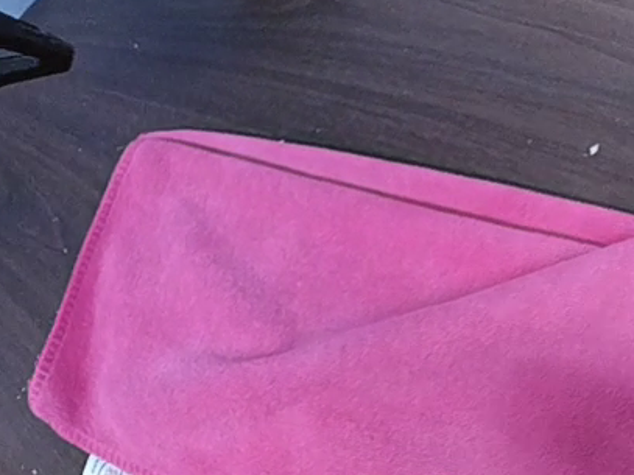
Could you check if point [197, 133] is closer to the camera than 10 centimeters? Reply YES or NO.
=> NO
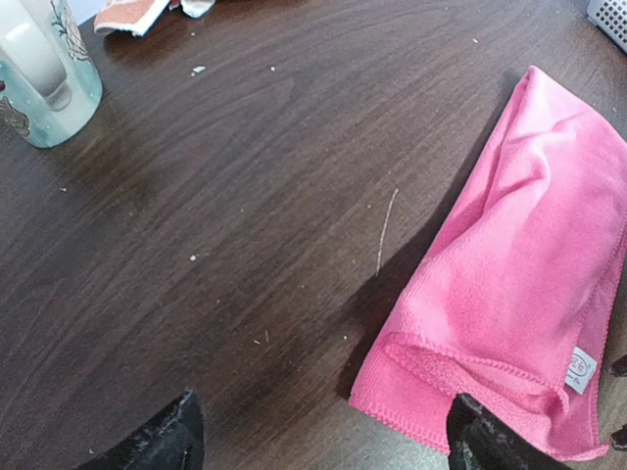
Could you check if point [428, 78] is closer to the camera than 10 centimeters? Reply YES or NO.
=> NO
